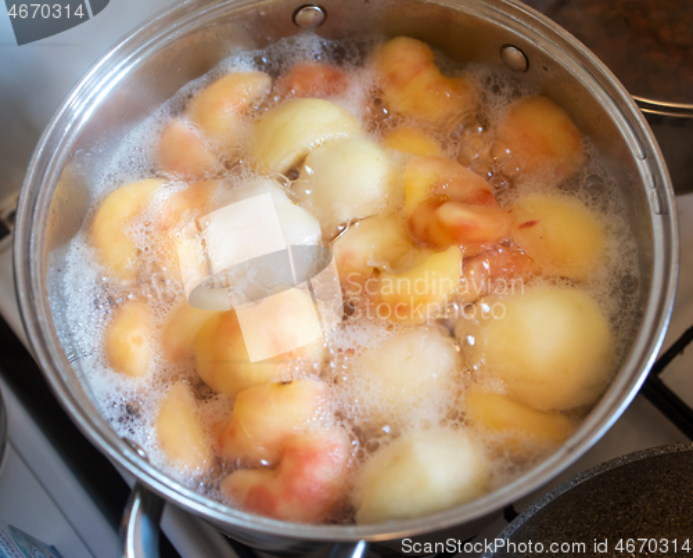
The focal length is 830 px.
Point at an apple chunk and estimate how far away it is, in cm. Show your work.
Position in the image: (548, 348)
Endpoints: (480, 327), (610, 367)
Size in the image = sqrt((610 - 480)^2 + (367 - 327)^2) = 136 px
Real size: about 5.6 cm
Depth = focal length * real size / size in the image = 830 * 5.6 / 136 = 34.2 cm
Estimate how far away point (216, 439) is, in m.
0.338
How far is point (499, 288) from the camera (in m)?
0.359
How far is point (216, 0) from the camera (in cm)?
38.5
